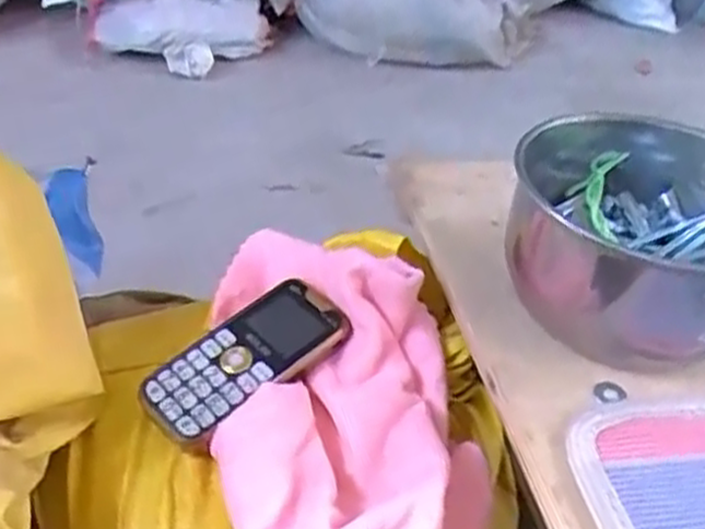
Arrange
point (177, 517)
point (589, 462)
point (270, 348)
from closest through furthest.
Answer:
point (589, 462) → point (177, 517) → point (270, 348)

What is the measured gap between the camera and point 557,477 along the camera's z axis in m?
0.398

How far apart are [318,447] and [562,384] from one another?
0.141 m

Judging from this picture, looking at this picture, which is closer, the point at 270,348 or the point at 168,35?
the point at 270,348

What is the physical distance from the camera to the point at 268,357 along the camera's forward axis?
0.494 metres

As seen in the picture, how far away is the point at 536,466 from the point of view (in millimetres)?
403

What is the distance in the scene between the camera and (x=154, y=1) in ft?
6.787

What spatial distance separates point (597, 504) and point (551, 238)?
15.8 centimetres

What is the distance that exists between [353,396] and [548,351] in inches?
4.69

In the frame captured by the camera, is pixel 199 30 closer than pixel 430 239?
No

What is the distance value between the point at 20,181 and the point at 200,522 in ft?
0.671

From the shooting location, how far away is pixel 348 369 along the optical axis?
506 mm

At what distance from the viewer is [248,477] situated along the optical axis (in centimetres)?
45.0

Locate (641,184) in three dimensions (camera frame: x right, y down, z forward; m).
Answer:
(0.199, -0.055, 0.560)

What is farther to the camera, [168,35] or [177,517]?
[168,35]

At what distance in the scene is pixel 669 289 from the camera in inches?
17.48

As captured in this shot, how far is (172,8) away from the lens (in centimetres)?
210.5

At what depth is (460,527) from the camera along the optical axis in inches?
16.81

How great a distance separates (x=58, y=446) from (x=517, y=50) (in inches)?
88.21

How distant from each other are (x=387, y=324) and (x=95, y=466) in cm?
19.4

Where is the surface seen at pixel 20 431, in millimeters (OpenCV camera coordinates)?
(-183, 92, 457)

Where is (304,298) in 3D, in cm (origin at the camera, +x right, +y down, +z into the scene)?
(-3.1, 2.2, 52.9)

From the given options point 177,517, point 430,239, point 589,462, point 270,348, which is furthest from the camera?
point 430,239
